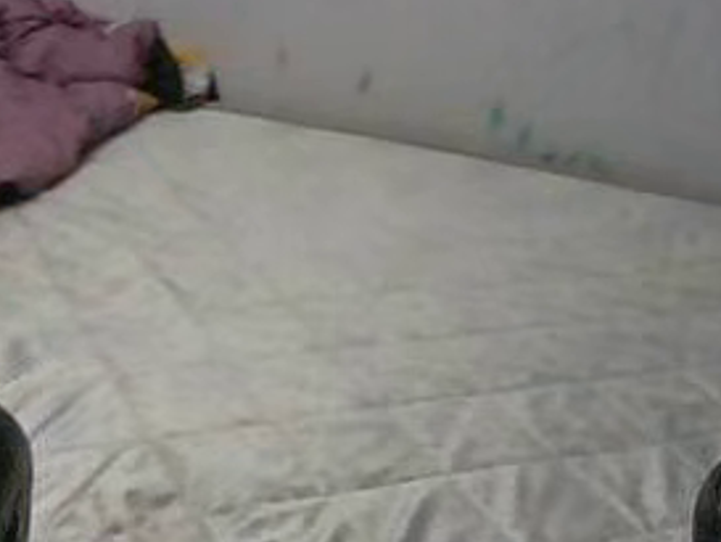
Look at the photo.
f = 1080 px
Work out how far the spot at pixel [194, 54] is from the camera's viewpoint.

1.515 metres

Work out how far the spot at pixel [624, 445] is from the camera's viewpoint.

0.806 metres

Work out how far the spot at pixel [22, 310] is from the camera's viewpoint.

0.909 metres

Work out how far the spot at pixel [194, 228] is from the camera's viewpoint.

1.111 metres

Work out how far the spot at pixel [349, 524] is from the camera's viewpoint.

0.680 metres

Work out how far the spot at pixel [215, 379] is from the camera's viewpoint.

0.835 metres

